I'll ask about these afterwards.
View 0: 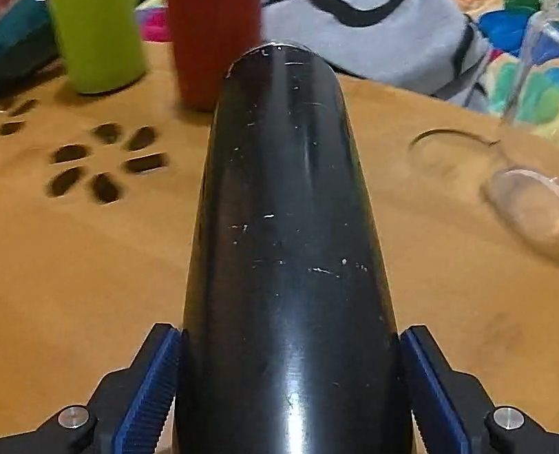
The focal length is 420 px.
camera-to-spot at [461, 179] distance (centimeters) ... 22
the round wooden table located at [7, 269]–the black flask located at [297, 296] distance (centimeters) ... 16
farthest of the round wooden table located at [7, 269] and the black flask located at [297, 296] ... round wooden table
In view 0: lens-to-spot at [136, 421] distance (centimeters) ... 8
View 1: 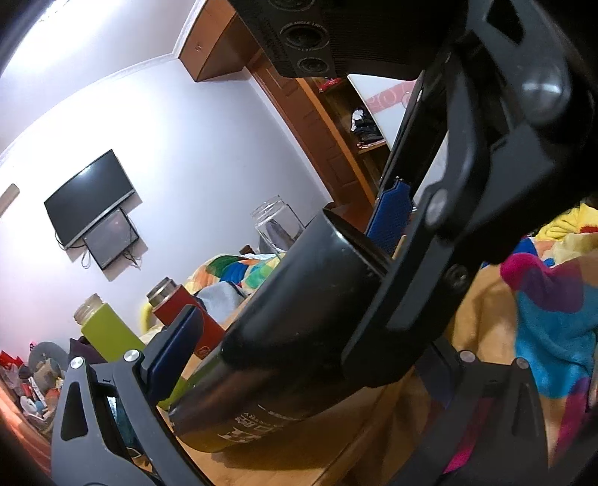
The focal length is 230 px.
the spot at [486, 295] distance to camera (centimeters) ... 15
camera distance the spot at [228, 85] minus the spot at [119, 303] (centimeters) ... 72
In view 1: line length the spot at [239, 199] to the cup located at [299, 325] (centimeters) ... 206
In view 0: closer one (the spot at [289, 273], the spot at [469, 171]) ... spot at [289, 273]
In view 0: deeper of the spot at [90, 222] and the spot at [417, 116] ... spot at [417, 116]
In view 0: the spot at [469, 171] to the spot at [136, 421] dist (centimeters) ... 22
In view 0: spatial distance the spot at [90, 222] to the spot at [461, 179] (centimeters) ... 20
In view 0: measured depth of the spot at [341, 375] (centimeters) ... 9
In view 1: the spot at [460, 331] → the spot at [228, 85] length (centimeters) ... 273
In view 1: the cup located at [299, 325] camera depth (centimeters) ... 7
